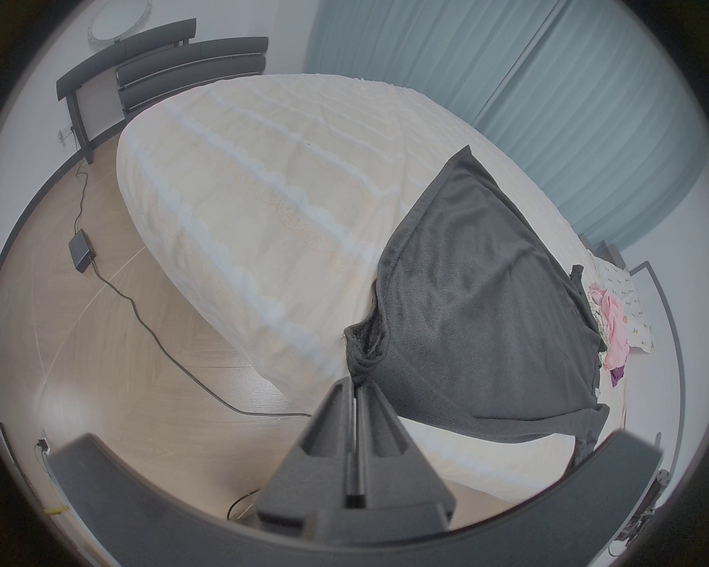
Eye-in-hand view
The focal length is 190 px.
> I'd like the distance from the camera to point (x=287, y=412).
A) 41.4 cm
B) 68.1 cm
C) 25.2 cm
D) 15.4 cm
A
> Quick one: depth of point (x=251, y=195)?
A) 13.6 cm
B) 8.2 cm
A
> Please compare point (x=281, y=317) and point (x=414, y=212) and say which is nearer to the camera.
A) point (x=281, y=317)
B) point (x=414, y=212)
A
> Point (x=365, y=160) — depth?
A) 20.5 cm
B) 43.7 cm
A
